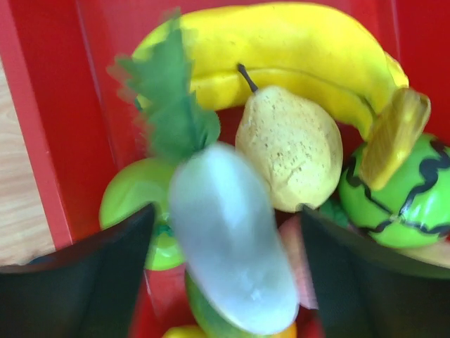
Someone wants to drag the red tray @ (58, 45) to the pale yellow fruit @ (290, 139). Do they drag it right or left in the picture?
right
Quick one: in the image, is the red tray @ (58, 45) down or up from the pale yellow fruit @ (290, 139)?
up
